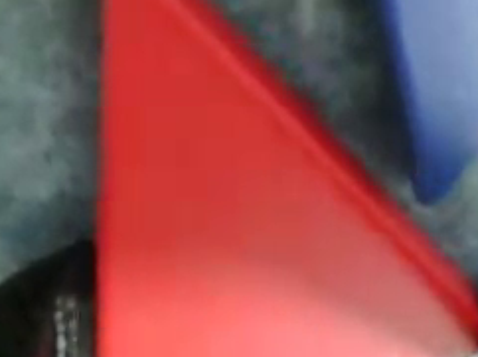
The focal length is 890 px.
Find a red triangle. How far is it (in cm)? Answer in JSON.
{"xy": [273, 302], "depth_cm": 10.3}
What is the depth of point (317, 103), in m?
0.103
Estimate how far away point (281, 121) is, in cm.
9.1
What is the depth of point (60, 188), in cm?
10.9
